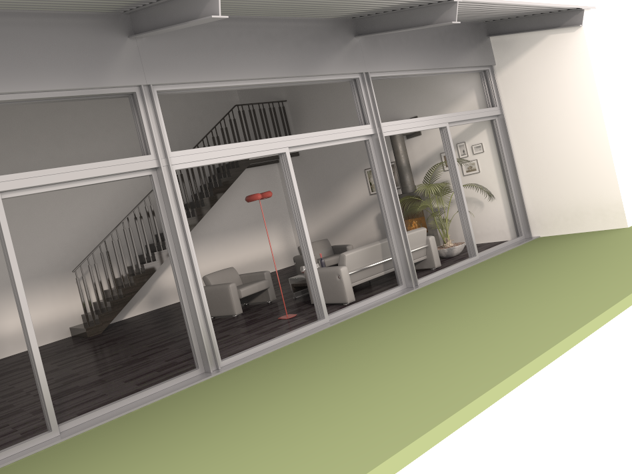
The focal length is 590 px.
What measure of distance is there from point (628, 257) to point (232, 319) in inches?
220

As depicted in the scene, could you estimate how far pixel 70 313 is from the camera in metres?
11.9

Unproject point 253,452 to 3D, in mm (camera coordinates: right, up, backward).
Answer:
(-408, -1408, -3930)

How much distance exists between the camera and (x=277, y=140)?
707cm

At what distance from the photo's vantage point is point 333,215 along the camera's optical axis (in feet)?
46.5

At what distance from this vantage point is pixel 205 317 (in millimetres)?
6229

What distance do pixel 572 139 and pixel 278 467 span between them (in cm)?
779

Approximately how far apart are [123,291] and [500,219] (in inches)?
287

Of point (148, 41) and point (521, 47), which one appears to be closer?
point (148, 41)

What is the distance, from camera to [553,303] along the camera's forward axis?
5802 mm

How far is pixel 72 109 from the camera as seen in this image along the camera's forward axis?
1323 centimetres

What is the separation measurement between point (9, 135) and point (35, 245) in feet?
8.56

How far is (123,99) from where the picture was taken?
45.9ft

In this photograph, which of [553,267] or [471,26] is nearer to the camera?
[553,267]

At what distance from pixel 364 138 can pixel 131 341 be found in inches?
193

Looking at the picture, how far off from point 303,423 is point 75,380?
4.47m

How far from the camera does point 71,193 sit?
12.1m

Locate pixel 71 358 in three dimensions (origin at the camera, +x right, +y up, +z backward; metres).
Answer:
(-3.80, -1.88, -9.26)

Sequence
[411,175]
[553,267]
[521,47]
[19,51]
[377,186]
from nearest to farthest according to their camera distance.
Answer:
[19,51]
[553,267]
[377,186]
[521,47]
[411,175]

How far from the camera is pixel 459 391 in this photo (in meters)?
4.13

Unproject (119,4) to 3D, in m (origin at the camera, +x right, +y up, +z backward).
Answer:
(-1.84, 2.17, -5.45)

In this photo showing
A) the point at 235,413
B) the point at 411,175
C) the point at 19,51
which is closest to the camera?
the point at 235,413

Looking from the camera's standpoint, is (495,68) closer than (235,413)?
No
